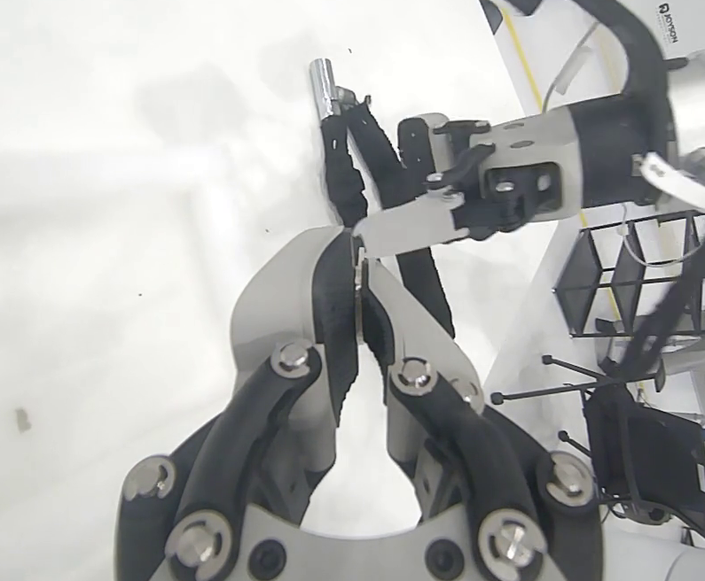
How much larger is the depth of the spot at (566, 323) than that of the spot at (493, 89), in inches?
~80.3 inches
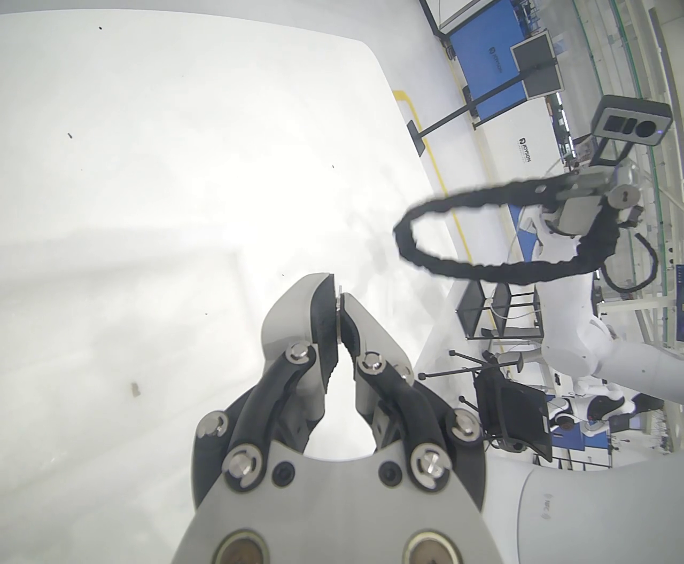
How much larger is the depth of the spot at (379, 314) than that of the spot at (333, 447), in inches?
~4.1 inches
